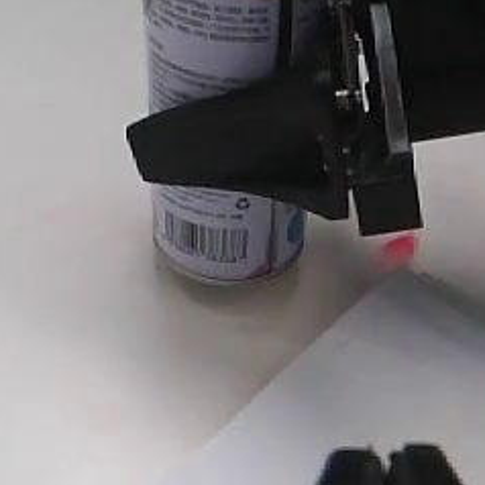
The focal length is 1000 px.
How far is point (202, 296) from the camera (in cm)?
41.1
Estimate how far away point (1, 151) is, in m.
0.45
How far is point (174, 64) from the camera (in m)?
0.33
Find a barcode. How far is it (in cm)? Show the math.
Position in the image: (221, 245)
Opposite edges: (166, 231), (247, 249)
Span in pixels = √((247 − 166)² + (249 − 231)²) = 83 px
Real span ≈ 3.3 cm
Depth = focal length × real span / span in pixels = 1000 × 3.3 / 83 = 39.8 cm
